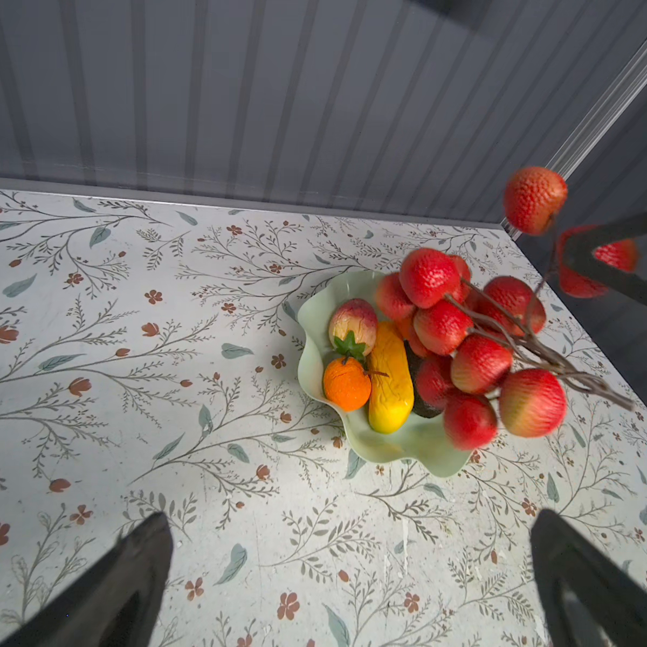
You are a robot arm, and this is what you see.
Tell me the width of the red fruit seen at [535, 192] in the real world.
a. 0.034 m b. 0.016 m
a. 0.034 m
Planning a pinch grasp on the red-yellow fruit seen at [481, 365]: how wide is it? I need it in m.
0.034 m.
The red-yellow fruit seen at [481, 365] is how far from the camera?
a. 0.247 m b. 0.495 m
a. 0.247 m
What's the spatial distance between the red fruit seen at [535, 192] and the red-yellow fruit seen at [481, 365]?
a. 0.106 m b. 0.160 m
a. 0.106 m
